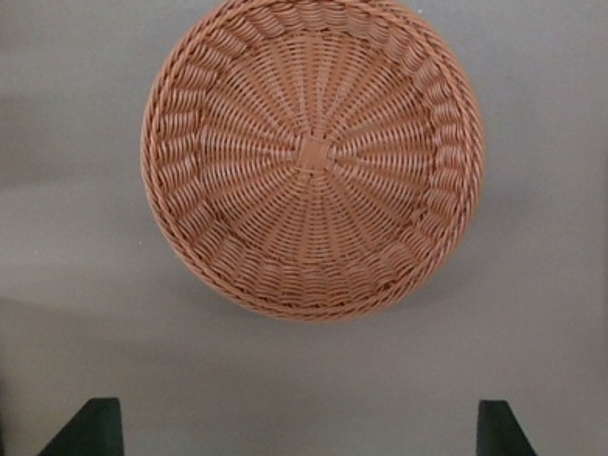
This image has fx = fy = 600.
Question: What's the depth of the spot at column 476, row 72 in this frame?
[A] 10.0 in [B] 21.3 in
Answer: B

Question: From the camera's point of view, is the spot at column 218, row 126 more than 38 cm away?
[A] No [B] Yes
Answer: B

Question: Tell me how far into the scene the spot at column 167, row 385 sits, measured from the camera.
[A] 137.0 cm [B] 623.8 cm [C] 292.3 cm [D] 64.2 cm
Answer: D

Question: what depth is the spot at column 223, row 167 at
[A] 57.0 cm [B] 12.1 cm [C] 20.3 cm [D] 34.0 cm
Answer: A

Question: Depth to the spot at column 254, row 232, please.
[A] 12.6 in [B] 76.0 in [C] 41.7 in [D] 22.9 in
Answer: D

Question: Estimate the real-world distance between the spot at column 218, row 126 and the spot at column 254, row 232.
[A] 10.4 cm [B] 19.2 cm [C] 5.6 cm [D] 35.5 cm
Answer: A

